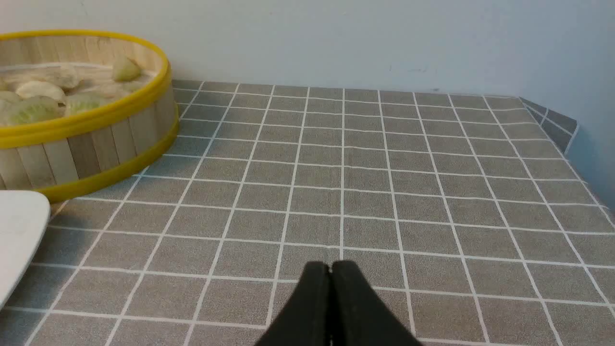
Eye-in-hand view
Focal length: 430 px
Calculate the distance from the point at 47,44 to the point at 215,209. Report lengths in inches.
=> 11.3
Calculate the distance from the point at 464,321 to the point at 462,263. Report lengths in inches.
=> 1.9
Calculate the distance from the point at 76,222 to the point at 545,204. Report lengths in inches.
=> 14.1
